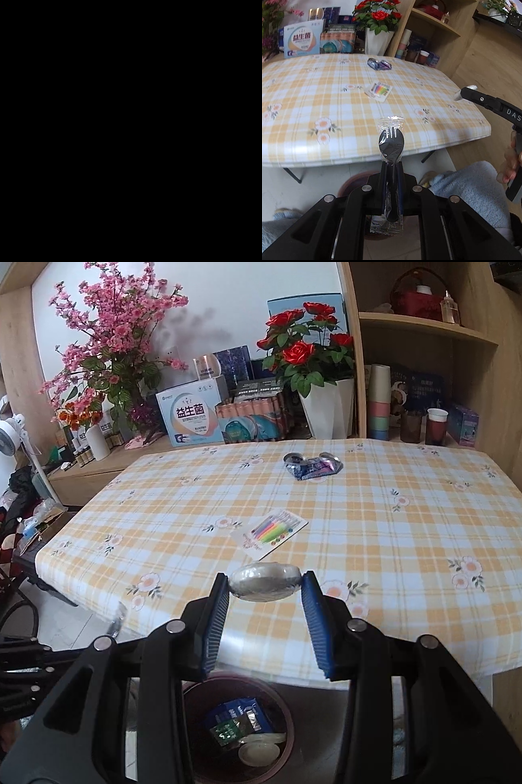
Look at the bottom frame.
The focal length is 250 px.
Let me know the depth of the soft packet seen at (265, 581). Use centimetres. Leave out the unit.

11.7

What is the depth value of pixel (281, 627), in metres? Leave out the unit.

0.262

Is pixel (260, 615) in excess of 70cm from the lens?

nope

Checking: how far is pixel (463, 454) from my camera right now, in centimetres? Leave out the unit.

49.0

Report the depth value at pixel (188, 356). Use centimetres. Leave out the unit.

92.8

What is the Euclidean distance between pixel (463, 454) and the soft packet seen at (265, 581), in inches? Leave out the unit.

27.5

